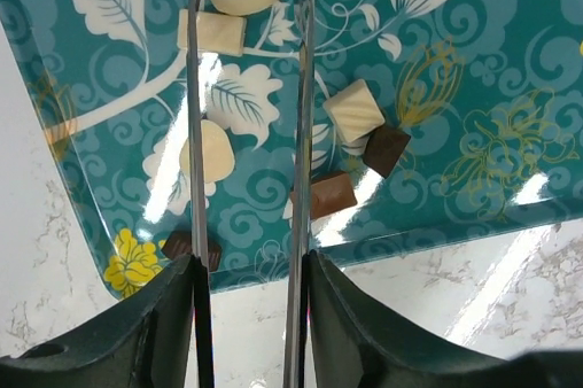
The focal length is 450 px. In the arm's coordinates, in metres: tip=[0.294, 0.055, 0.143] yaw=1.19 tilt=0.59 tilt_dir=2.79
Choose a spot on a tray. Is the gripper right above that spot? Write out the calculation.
Tray: at (477, 71)
Going straight down, the gripper lands at: (256, 179)
Error right in the image ≈ 0.125 m
Error up in the image ≈ 0.062 m
Image right, in the arm's axes = (cos(yaw), sin(yaw)) = (cos(1.19), sin(1.19)) = (0.372, 0.928)
Image up, in the arm's axes = (-sin(yaw), cos(yaw)) = (-0.928, 0.372)
Move = error right * image right + error up * image up = 0.125 * (0.372, 0.928) + 0.062 * (-0.928, 0.372) = (-0.011, 0.139) m
Goal = tip + move = (0.294, 0.055) + (-0.011, 0.139) = (0.283, 0.194) m
Length of the move = sqrt((-0.011)^2 + 0.139^2) = 0.139 m
Lined up (within 0.02 m)? 0.139 >= 0.02, so no
